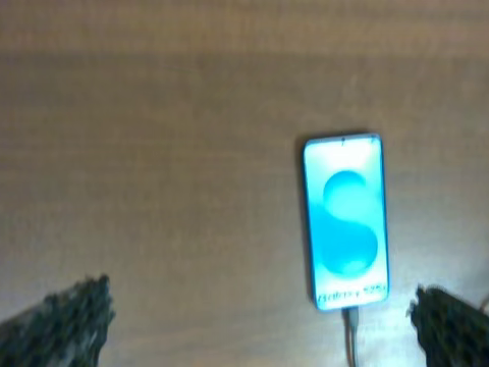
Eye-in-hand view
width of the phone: 72 mm
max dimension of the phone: 156 mm
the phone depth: 294 mm
